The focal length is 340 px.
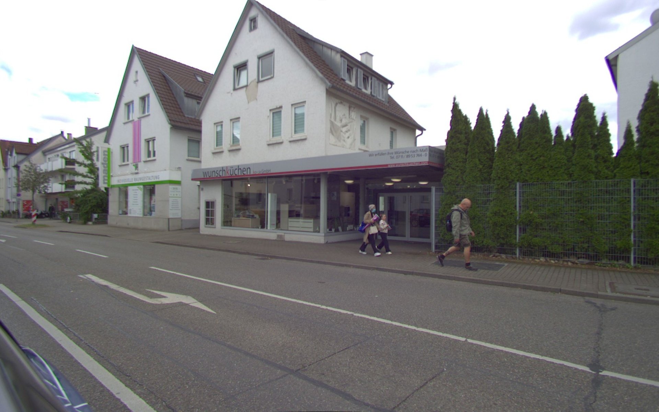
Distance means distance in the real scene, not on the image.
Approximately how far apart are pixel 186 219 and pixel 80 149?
92.0 ft

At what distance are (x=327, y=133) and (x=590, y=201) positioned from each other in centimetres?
898

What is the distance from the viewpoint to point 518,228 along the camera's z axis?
9.63m

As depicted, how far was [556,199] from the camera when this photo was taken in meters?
9.12

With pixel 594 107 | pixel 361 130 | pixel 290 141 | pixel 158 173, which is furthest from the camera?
pixel 158 173

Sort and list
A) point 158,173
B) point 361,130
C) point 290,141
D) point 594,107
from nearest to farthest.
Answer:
point 594,107, point 290,141, point 361,130, point 158,173

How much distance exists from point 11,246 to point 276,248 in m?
10.0

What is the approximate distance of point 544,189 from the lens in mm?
9285

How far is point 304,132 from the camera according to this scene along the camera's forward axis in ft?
48.6

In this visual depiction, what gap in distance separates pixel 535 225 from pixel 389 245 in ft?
13.7

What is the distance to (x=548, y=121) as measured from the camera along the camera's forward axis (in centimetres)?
943

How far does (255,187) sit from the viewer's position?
20.1 meters

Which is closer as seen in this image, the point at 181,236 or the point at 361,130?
the point at 361,130

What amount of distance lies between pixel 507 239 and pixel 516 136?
2.87 metres

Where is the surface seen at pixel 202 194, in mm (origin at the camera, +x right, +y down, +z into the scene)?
(-6901, -564, 19408)

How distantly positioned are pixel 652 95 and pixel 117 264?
13931 mm

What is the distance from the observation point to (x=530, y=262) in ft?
29.7

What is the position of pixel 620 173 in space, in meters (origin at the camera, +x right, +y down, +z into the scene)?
(7.34, -0.74, 8.49)

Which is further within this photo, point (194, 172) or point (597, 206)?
point (194, 172)

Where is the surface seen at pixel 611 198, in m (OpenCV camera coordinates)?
(7.16, -0.15, 8.54)

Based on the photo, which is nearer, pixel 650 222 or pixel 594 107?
pixel 650 222

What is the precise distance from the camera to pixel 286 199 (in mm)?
20546

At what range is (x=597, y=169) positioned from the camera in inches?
342
